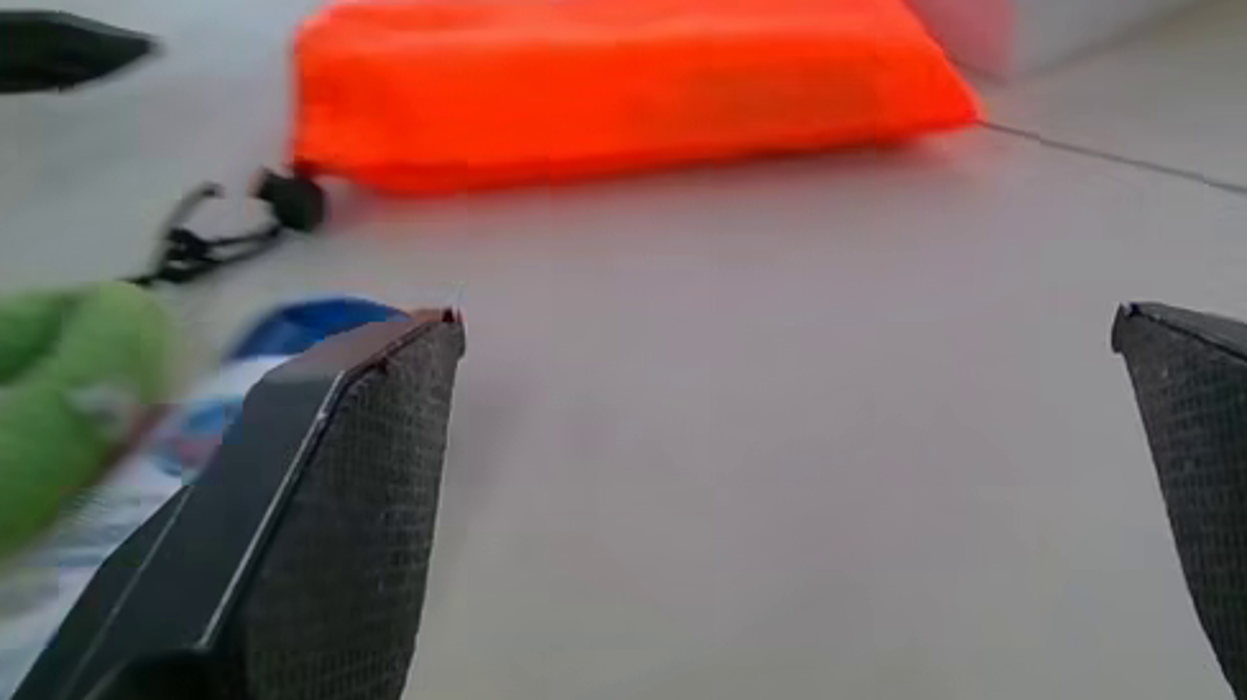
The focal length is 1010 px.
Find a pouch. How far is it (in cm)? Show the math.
Location: (624, 52)
Opposite edges: (291, 97), (918, 22)
Size in the image = √((918 − 291)² + (97 − 22)²) = 631 px
Actual size ≈ 19.1 cm
Depth = focal length × actual size / size in the image = 1010 × 19.1 / 631 = 30.6 cm
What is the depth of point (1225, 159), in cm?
29.3
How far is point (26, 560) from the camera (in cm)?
19.8
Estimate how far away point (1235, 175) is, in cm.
28.6
